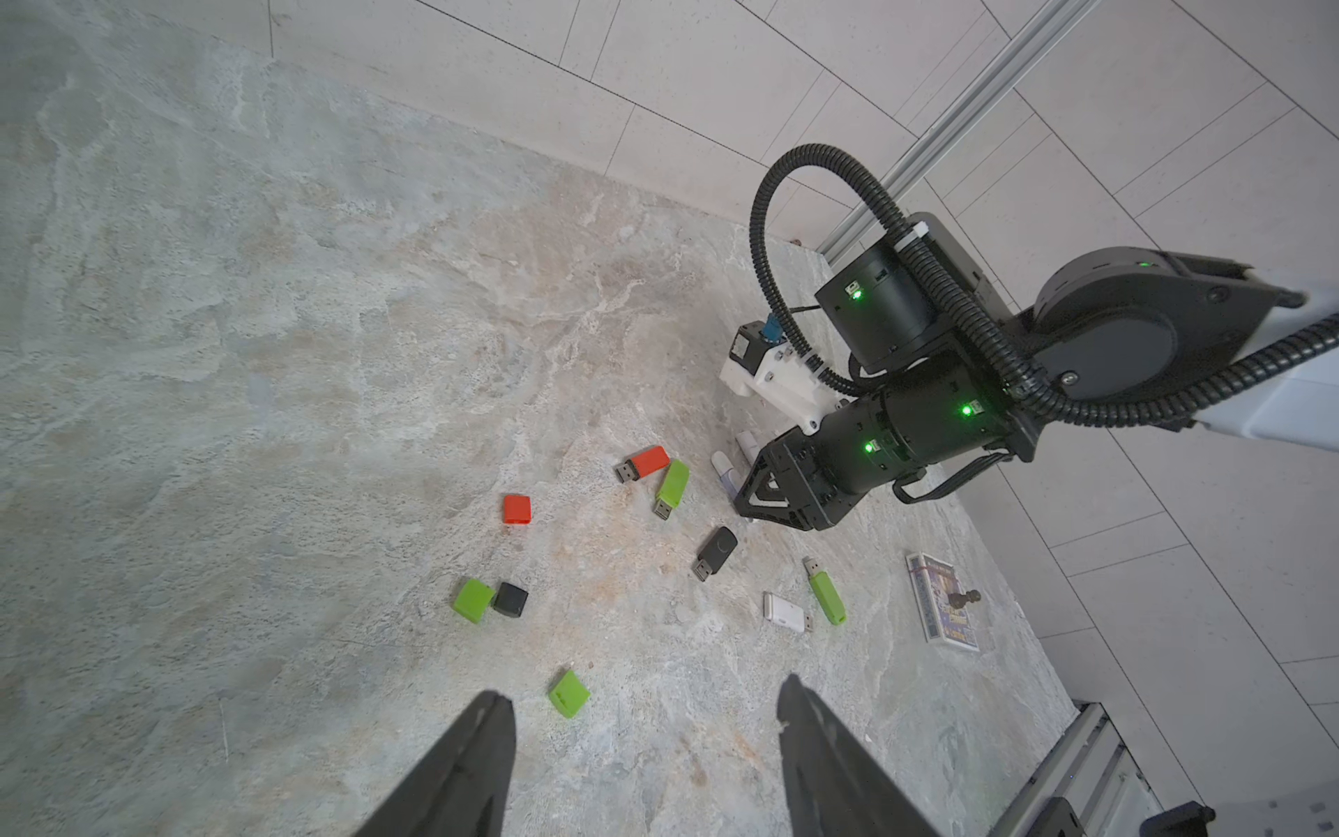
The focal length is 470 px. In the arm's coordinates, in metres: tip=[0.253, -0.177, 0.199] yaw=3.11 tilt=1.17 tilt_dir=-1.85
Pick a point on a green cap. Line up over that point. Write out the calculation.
Green cap: pixel (568, 694)
Where the gripper would land: (455, 764)
Gap right in the image ≈ 0.052 m
Gap up in the image ≈ 0.033 m
Image right, in the arm's axes = (cos(yaw), sin(yaw)) = (cos(3.11), sin(3.11)) = (-1.000, 0.032)
Image up, in the arm's axes = (-sin(yaw), cos(yaw)) = (-0.032, -1.000)
Move = gap right * image right + gap up * image up = 0.052 * (-1.000, 0.032) + 0.033 * (-0.032, -1.000) = (-0.053, -0.031) m
Target = tip + move = (0.253, -0.177) + (-0.053, -0.031) = (0.200, -0.208) m
Distance to move = sqrt((-0.053)^2 + (-0.031)^2) = 0.061 m
Lined up before the move (within 0.02 m)? 0.061 >= 0.02, so no
